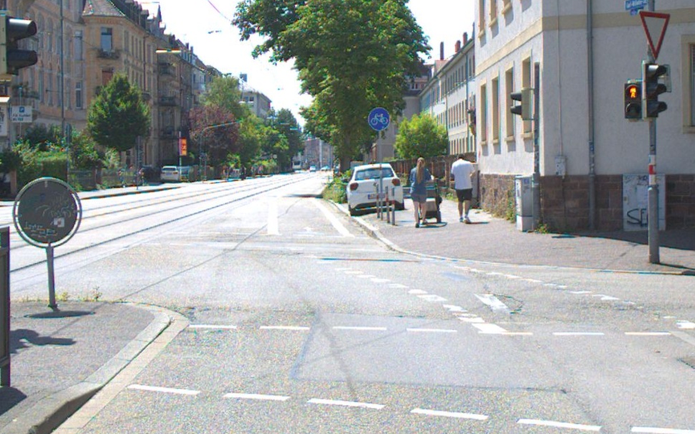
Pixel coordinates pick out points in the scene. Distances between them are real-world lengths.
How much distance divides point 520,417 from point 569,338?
346 centimetres

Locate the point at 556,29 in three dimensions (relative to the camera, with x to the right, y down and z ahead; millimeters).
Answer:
(4174, -3584, 23076)

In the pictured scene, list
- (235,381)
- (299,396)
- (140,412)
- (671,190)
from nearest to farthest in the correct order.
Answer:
(140,412) → (299,396) → (235,381) → (671,190)

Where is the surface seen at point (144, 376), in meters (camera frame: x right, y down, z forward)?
(-1.49, 1.11, 8.59)

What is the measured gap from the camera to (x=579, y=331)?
11113mm

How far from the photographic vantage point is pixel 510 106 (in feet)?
93.6

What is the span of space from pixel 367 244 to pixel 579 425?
1717 centimetres

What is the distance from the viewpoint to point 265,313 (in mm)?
11883

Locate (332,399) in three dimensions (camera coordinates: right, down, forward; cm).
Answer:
(-10, 116, 775)

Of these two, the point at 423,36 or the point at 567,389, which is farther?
the point at 423,36

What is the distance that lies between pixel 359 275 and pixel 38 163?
46.4m

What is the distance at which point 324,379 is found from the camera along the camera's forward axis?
8.55 metres

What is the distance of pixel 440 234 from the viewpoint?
81.6 feet

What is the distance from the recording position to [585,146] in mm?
23011

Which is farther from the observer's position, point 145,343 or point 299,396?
point 145,343

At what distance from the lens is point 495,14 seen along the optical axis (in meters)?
31.1

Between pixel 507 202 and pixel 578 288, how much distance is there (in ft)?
44.2

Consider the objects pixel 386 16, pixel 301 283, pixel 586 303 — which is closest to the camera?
pixel 586 303

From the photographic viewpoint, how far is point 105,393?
7909 mm

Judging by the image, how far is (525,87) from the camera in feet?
76.4

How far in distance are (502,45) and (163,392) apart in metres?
22.5

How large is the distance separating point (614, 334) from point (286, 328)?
3096 millimetres
